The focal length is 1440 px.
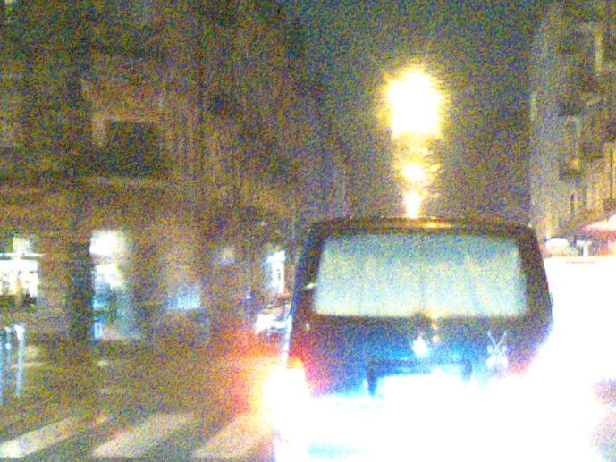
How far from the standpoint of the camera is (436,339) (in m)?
8.68

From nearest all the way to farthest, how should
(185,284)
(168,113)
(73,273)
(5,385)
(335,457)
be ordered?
(335,457)
(5,385)
(73,273)
(168,113)
(185,284)

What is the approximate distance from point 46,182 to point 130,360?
5476mm

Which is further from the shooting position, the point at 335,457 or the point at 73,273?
the point at 73,273

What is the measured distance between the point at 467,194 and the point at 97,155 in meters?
34.5

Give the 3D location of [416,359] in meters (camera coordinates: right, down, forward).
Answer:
(0.65, 0.74, 8.68)

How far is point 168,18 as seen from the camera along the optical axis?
47.0 m

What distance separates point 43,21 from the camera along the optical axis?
42.9 meters

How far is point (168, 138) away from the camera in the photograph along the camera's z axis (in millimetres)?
46970

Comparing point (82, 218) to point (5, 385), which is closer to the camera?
point (5, 385)

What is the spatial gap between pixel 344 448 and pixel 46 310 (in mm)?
34776

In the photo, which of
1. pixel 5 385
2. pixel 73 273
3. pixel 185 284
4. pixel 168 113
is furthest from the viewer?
pixel 185 284

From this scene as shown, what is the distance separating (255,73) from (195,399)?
55411 millimetres

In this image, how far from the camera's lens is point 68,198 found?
140 feet

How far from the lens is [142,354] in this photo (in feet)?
121

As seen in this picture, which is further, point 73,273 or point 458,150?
point 73,273

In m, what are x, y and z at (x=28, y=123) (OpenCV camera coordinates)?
(-8.06, -2.96, 42.87)

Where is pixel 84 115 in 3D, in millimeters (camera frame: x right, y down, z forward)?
(-6490, -3184, 43009)

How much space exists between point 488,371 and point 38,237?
115 feet

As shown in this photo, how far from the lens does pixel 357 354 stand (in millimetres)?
8671

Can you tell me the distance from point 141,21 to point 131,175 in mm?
4668

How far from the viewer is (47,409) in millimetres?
17676

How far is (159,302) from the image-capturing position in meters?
44.3
